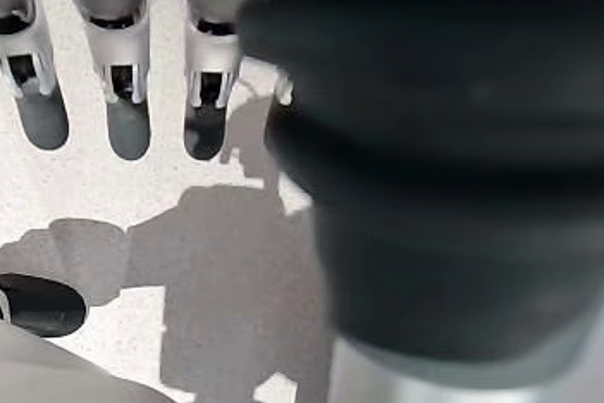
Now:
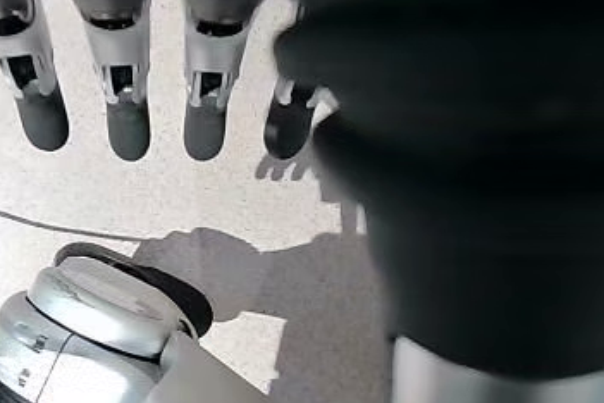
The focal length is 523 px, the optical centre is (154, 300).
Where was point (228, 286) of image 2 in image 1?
[94, 273]
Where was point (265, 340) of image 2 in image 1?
[145, 311]
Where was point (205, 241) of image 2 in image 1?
[59, 233]
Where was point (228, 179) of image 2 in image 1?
[65, 169]
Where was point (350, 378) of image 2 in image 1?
[232, 325]
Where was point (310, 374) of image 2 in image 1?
[195, 332]
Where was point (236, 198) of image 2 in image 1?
[78, 186]
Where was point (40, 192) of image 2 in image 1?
out of view
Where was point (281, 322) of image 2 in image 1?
[155, 291]
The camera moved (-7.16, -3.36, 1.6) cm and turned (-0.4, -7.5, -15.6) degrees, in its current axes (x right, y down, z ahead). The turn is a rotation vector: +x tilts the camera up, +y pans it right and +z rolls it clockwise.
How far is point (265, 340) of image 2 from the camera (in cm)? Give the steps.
In image 1: (145, 311)
Lens distortion: small
With the camera's turn undone = (145, 311) rotated by (0.4, 7.5, 15.6) degrees = (211, 314)
Parallax in x = 211 - 265 = -54 px
Pixels from centre = 211 - 154 = 57 px
Depth = (focal length * move right - pixels from centre * move ahead) / parallax = (523 * (-7.16) - 57 * 1.6) / (-54) = (-3744.68 - 91.2) / (-54) = -3835.88 / (-54) = 71.0 cm
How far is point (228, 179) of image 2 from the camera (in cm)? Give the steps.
In image 1: (65, 169)
Lens distortion: small
With the camera's turn undone = (65, 169) rotated by (0.4, 7.5, 15.6) degrees = (172, 157)
Parallax in x = 172 - 228 = -56 px
Pixels from centre = 172 - 154 = 18 px
Depth = (focal length * move right - pixels from centre * move ahead) / parallax = (523 * (-7.16) - 18 * 1.6) / (-56) = (-3744.68 - 28.8) / (-56) = -3773.48 / (-56) = 67.4 cm
